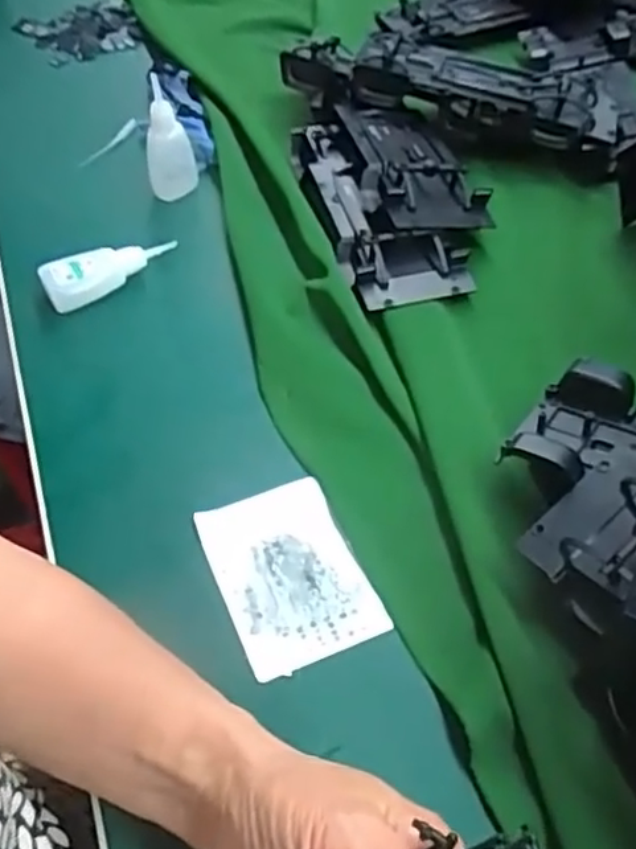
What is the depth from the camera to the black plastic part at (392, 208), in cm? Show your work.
Edge pixels: (370, 108), (370, 313)
True size parallel to the image plane ≈ 14.0 cm
Size in the image = 313 - 108 = 205 px
Focal length ≈ 800 px
Distance from the camera = focal length × true size / size in the image = 800 × 14.0 / 205 = 54.6 cm
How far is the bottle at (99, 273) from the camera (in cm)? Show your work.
Edge pixels: (43, 290), (177, 245)
True size parallel to the image plane ≈ 9.1 cm
Size in the image = √((177 - 43)² + (290 - 245)²) = 141 px
Distance from the camera = focal length × true size / size in the image = 800 × 9.1 / 141 = 51.6 cm
